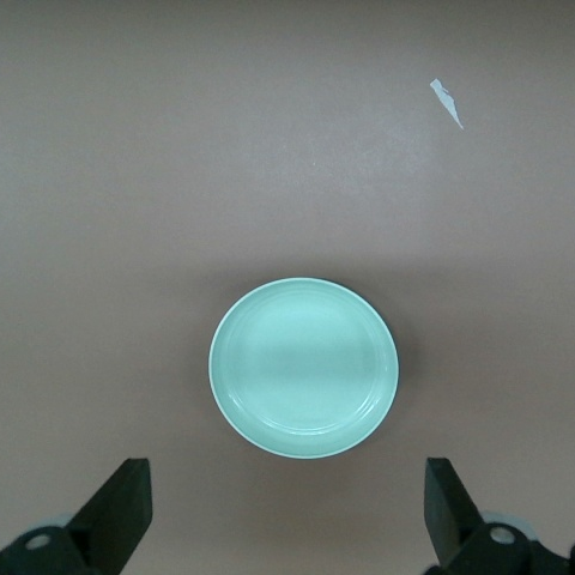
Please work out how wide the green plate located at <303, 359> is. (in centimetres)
20.0 centimetres.
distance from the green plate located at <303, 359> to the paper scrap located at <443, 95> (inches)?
12.1 inches.
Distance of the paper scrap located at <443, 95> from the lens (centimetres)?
45.4 centimetres.
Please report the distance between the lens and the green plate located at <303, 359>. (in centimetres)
50.8 centimetres.
